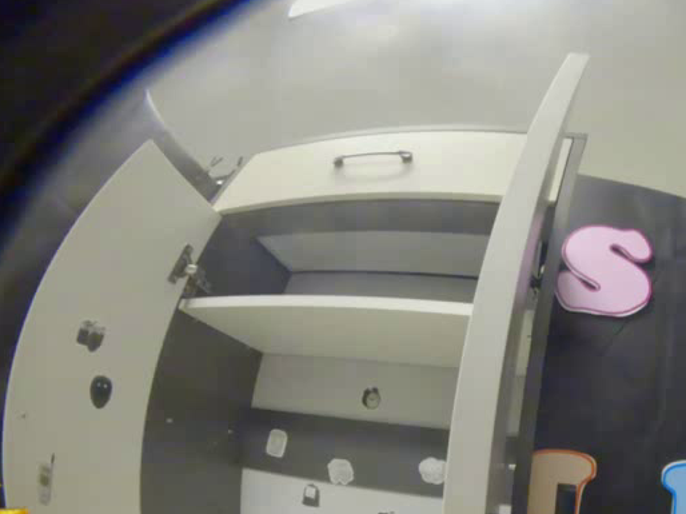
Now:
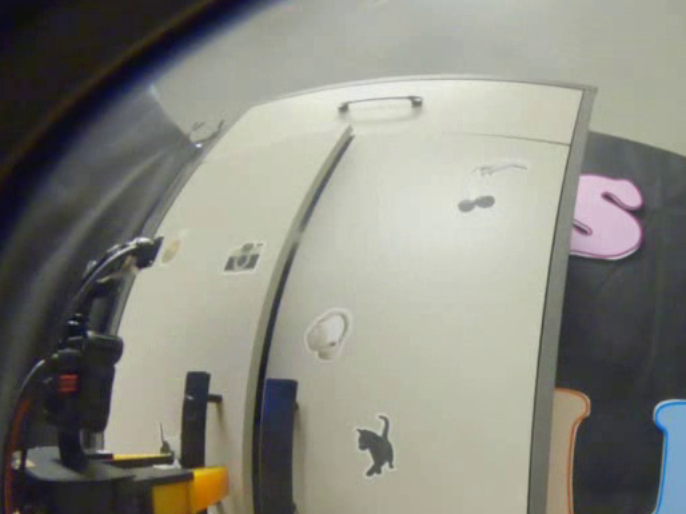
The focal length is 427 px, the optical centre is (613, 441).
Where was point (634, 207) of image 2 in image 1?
[643, 259]
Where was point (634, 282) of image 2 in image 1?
[643, 339]
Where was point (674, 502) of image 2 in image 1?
out of view
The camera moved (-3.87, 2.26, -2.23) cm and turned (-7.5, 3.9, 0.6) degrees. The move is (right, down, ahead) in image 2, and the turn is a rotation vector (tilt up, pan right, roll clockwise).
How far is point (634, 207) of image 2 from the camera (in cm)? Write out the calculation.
In image 1: (643, 259)
Lens distortion: too large to triangulate
Depth ~ 74.8 cm
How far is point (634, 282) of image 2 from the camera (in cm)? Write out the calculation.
In image 1: (643, 339)
Lens distortion: too large to triangulate
Depth ~ 76.5 cm
